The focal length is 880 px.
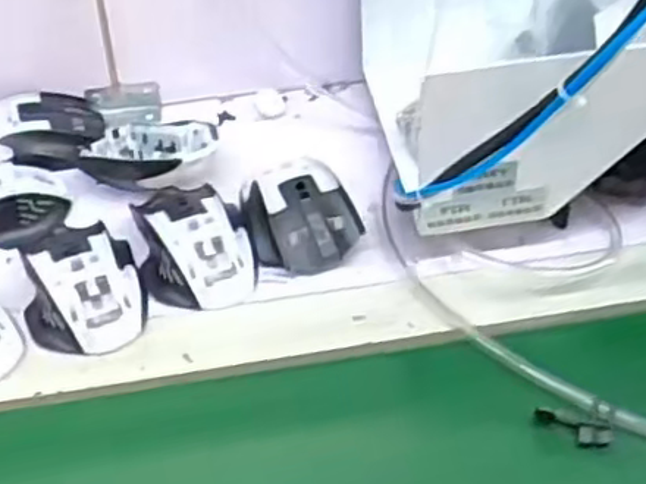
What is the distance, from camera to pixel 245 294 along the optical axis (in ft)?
1.871

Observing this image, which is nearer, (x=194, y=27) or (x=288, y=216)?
(x=288, y=216)

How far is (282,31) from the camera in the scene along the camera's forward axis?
0.696m

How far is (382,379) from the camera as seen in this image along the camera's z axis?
2.000 feet

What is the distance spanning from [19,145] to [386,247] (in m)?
0.287

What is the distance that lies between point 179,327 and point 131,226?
10.3 centimetres

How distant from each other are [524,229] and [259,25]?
26.1cm

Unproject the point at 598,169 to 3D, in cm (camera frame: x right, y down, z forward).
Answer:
(17.3, -4.6, 55.8)

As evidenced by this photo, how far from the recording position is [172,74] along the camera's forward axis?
716 millimetres

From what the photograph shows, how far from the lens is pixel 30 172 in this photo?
0.645 meters

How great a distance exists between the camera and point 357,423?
24.47 inches

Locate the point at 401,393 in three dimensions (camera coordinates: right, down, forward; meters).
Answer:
(0.053, 0.103, 0.601)

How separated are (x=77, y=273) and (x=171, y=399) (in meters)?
0.165

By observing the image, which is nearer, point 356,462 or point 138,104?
point 356,462

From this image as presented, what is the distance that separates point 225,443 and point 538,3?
1.320 ft

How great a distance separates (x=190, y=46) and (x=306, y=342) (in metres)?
0.285

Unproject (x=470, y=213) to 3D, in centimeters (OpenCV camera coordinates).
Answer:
(9.4, -1.9, 56.9)

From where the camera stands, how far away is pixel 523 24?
65.6 centimetres

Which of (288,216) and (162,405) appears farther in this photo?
(162,405)

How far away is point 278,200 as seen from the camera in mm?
591

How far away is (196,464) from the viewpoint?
0.662m
